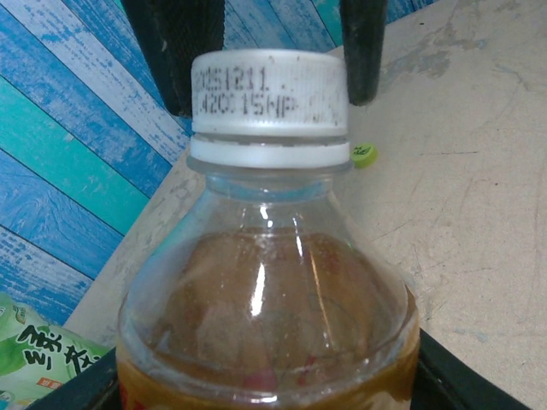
Query: Verify: the small yellow-green cap at (x=365, y=154) has smaller depth from the camera than the point at (x=253, y=341).
A: Yes B: No
Result: B
Query: What is the direct line distance between the small yellow-green cap at (x=365, y=154) and the point at (x=241, y=191)?
A: 197 mm B: 129 mm C: 465 mm D: 303 mm
Result: D
Query: From the camera's point of view, which is nearer: the point at (x=241, y=191) or the point at (x=51, y=172)?
A: the point at (x=241, y=191) B: the point at (x=51, y=172)
Result: A
Query: Who's closer to the camera, the point at (x=385, y=210) or the point at (x=163, y=186)?
A: the point at (x=163, y=186) B: the point at (x=385, y=210)
Result: B
Query: Camera distance of the point at (x=502, y=232)?
A: 426 mm B: 1438 mm C: 232 mm D: 783 mm
Result: C
Query: Quick one: depth of the point at (x=114, y=219)?
A: 927 mm B: 632 mm
Result: B
